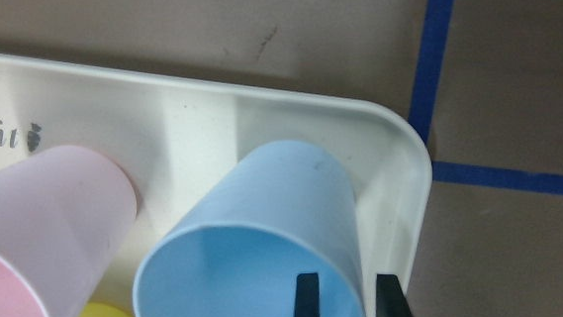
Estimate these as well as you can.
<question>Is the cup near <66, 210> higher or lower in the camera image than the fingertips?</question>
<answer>In the camera image, the cup near <66, 210> appears higher than the fingertips.</answer>
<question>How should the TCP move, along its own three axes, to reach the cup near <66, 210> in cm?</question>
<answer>Looks like 11.1 cm to the left, 2.5 cm up and 2.3 cm forward.</answer>
